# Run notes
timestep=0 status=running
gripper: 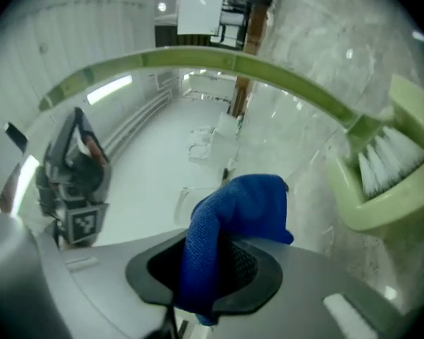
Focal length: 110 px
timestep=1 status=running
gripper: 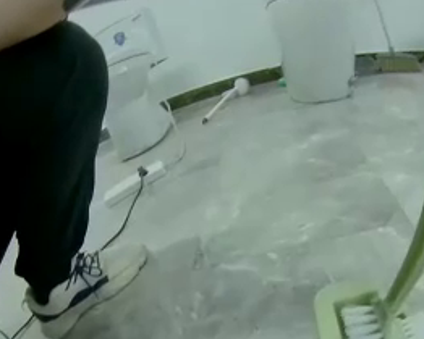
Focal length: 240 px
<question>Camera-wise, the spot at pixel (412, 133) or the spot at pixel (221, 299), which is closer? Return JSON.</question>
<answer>{"result": "spot at pixel (221, 299)"}</answer>
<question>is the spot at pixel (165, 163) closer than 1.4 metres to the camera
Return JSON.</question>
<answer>{"result": true}</answer>
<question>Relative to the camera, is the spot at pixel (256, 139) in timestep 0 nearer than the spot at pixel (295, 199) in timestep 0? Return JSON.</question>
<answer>{"result": false}</answer>
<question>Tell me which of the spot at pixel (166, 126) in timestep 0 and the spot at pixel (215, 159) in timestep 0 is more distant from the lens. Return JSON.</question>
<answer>{"result": "spot at pixel (166, 126) in timestep 0"}</answer>
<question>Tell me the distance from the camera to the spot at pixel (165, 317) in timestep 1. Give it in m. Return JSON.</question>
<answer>{"result_m": 0.38}</answer>
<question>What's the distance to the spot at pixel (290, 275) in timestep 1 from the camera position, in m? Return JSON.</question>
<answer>{"result_m": 0.34}</answer>
